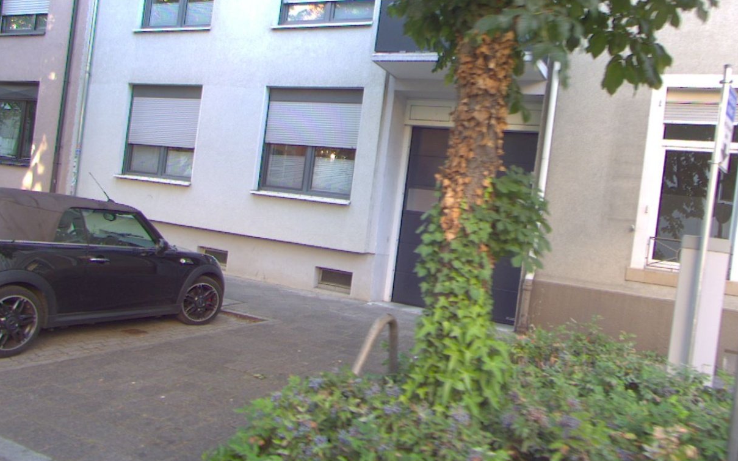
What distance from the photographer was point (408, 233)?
10603 mm

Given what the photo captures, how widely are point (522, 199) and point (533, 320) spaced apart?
5647mm

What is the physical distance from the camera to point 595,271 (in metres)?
8.38

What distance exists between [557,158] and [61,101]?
11314 mm

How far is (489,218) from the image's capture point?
3.20 meters

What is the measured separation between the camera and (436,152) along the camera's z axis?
10.5 m

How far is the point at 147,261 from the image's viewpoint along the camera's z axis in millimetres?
6860

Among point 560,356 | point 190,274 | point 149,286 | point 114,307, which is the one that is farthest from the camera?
point 190,274

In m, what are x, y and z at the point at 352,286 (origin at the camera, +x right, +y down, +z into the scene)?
(-0.26, 0.93, 10.41)

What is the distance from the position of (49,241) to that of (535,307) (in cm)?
617

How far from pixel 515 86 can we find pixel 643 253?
19.0ft

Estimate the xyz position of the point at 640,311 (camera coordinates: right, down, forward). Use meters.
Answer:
(3.74, 1.07, 7.99)

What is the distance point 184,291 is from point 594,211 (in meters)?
5.62

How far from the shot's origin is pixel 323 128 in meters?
10.9

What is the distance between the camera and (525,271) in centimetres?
317

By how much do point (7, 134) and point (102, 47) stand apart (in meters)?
4.51

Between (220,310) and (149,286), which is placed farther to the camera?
(220,310)

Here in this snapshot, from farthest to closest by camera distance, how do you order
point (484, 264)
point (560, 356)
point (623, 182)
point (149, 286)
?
point (623, 182), point (149, 286), point (560, 356), point (484, 264)

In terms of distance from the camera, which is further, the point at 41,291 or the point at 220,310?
the point at 220,310

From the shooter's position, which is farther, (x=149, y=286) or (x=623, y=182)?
(x=623, y=182)

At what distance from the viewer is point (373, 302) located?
33.9 ft

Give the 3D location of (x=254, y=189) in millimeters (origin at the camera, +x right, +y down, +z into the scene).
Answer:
(-2102, -730, 11507)

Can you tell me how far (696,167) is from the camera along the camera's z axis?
14243mm
